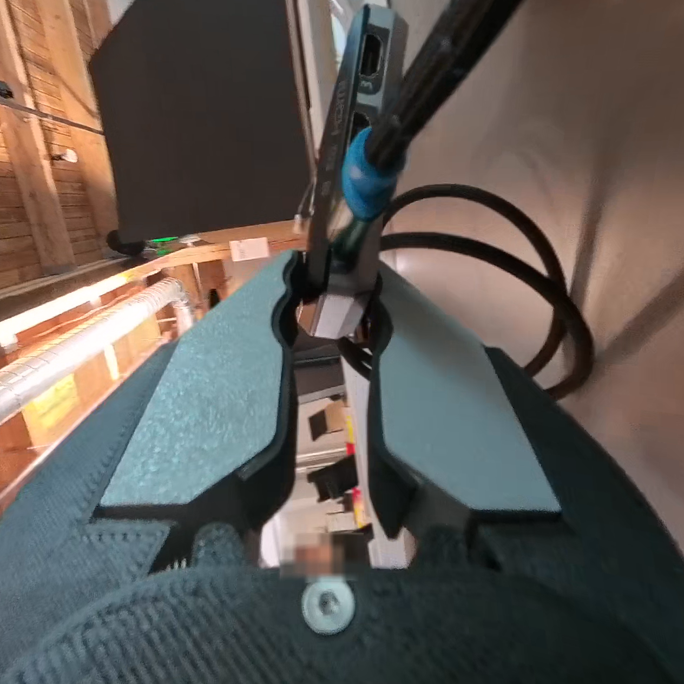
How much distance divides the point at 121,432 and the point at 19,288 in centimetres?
407.0

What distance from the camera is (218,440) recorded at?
75mm

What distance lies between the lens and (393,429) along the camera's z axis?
0.255 feet

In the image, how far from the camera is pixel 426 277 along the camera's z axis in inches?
18.40

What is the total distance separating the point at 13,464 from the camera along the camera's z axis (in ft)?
10.558

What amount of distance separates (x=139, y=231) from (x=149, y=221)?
43 millimetres

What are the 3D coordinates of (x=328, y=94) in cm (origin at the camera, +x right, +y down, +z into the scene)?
(-1.2, -24.5, 40.2)

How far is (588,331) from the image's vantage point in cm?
17.8

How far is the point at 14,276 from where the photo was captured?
3628 mm

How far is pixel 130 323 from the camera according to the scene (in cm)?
392.2

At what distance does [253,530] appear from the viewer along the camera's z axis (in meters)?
0.079

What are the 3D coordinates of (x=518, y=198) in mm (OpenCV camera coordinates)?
(95, -79, 229)

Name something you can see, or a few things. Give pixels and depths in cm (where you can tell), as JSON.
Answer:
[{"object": "brown tabletop", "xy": [657, 343], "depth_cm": 15.2}, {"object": "grey HDMI switch", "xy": [348, 146]}, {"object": "blue collar", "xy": [365, 175], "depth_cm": 8.2}, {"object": "empty port", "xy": [374, 54], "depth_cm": 11.1}]

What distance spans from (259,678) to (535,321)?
8.88 inches
